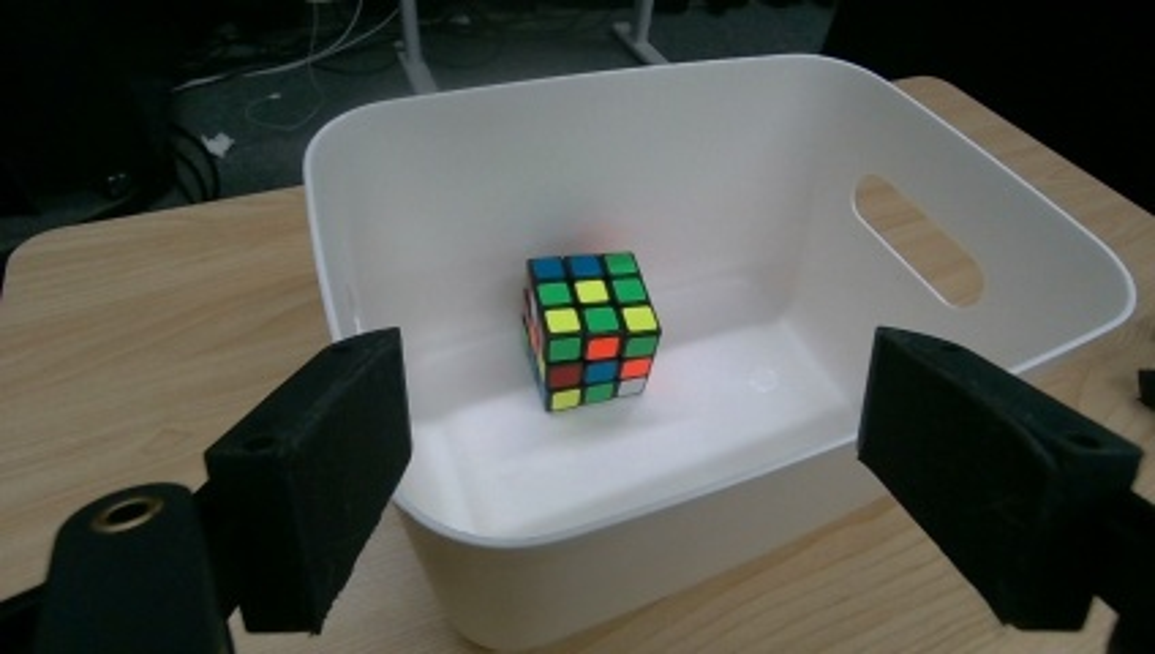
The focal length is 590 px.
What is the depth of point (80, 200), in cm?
128.1
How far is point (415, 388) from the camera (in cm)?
30.7
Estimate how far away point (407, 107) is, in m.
0.224
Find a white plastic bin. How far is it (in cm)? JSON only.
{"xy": [690, 164], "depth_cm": 30.5}
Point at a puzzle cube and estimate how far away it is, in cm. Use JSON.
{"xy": [587, 314], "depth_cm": 27.9}
